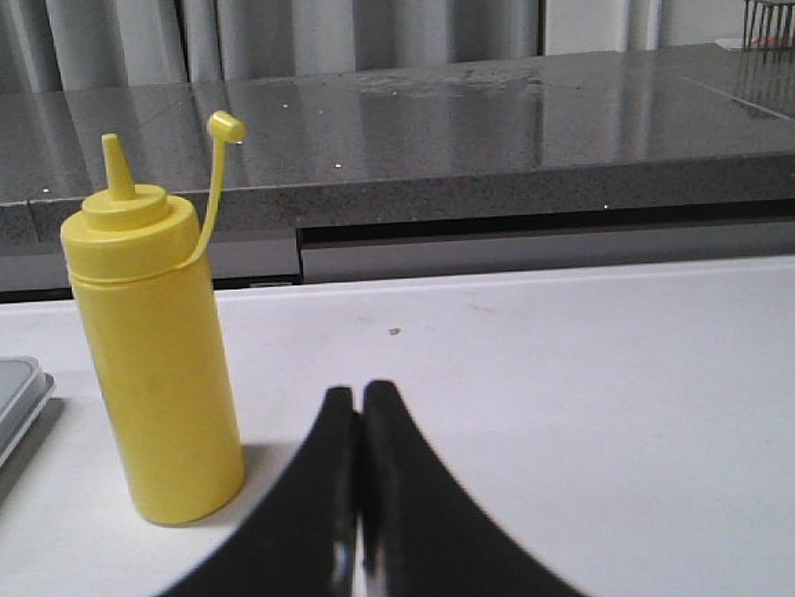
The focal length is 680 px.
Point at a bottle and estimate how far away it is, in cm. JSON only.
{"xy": [138, 266], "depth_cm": 30.0}
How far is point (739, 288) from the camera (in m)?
0.544
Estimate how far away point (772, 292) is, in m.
0.536
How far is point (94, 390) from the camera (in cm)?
48.8
